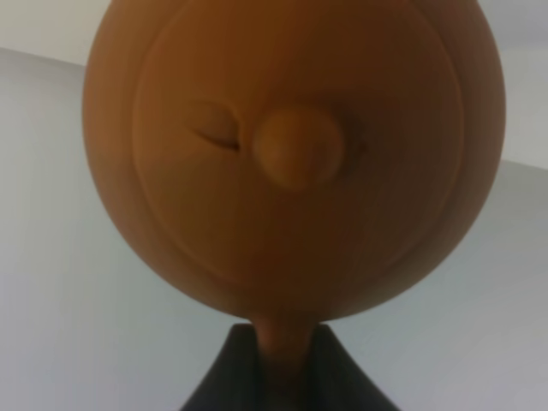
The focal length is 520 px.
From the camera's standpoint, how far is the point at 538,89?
0.26 metres

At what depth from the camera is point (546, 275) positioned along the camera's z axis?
11.87 inches

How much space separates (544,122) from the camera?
0.28 metres

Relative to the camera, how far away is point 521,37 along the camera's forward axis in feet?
0.76

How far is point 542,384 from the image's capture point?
0.32 meters
